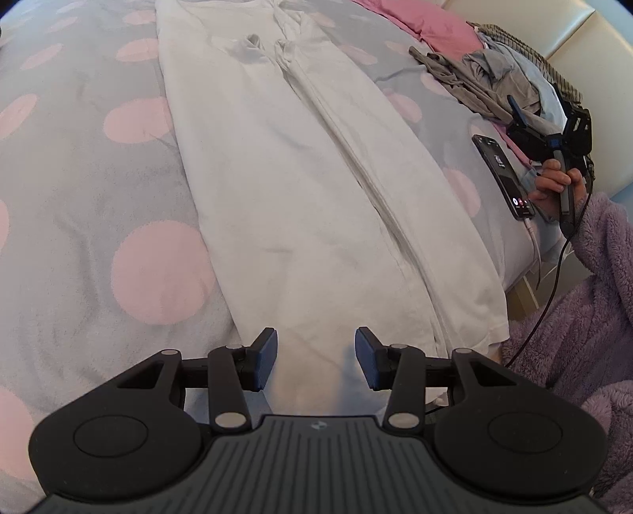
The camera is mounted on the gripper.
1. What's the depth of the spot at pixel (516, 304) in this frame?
1041 mm.
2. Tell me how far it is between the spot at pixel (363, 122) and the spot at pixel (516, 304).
1139 mm.
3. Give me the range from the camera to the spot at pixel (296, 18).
378 mm.
